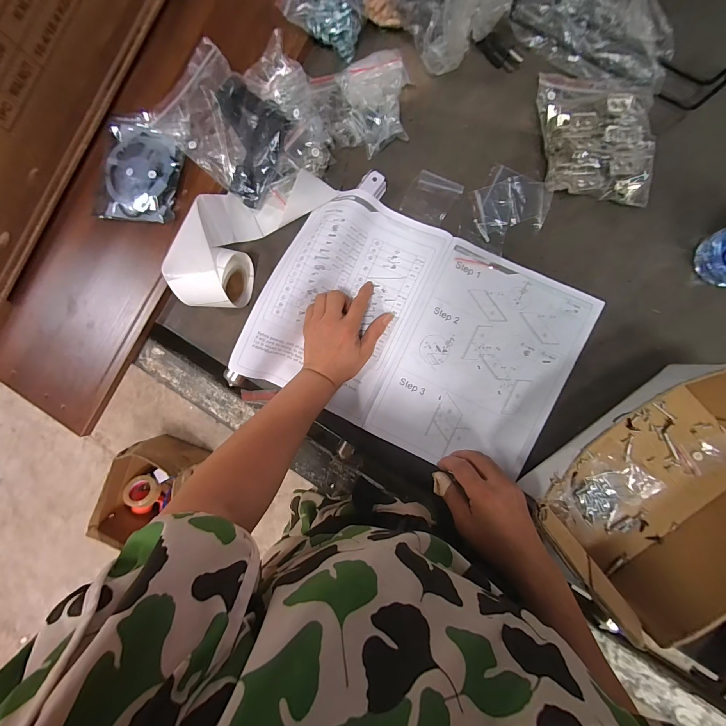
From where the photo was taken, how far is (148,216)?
1.430 feet

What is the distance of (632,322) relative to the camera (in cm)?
39.5

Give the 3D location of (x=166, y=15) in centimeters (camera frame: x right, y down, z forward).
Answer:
(-28.0, -49.4, 44.4)

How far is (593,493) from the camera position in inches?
15.30

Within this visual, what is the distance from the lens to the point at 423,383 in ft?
1.360

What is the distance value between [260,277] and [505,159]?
0.367 m

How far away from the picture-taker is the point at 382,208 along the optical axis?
41.7 centimetres

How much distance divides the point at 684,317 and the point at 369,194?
428 mm

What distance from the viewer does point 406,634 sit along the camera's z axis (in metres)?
0.167

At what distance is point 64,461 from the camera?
150.7 cm

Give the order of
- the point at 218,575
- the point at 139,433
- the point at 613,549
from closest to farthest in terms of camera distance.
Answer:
1. the point at 218,575
2. the point at 613,549
3. the point at 139,433

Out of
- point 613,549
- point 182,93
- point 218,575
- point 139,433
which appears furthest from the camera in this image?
point 139,433

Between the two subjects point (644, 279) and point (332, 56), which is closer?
point (644, 279)

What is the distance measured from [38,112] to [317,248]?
488mm

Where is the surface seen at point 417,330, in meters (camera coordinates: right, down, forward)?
(0.072, -0.043, 0.415)

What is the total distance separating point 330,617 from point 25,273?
0.630 meters

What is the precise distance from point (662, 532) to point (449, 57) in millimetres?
652

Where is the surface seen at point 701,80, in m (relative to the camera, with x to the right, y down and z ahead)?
(0.426, -0.354, 0.393)

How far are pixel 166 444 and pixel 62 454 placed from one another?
65.7 centimetres

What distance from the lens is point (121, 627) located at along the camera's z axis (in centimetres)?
13.0

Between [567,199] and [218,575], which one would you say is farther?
[567,199]

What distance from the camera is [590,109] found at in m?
0.369

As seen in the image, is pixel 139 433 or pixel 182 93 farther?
pixel 139 433
